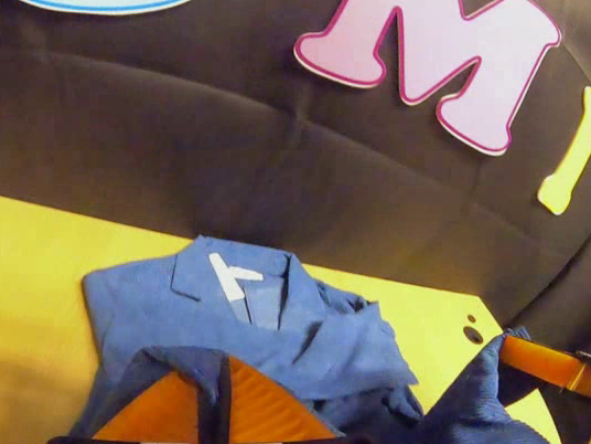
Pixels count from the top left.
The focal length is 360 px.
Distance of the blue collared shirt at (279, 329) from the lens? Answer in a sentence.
Looking through the camera, the blue collared shirt at (279, 329) is about 0.414 metres away.
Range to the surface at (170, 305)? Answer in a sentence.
Along the camera's viewing axis, the surface at (170, 305) is 0.378 metres out.
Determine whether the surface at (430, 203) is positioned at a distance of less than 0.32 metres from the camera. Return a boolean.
False
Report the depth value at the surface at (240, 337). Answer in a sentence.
From the lens, the surface at (240, 337) is about 0.373 metres away.
